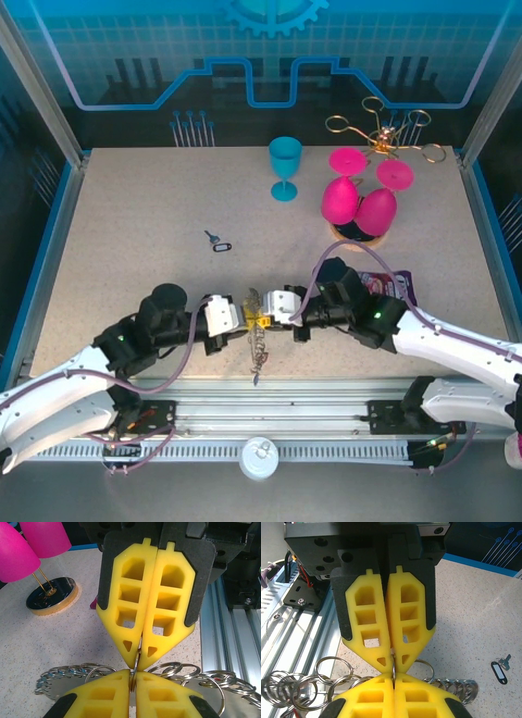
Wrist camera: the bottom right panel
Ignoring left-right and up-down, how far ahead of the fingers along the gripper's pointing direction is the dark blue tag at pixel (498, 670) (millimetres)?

around 192 millimeters

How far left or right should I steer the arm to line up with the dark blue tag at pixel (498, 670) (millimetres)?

right by 228 millimeters

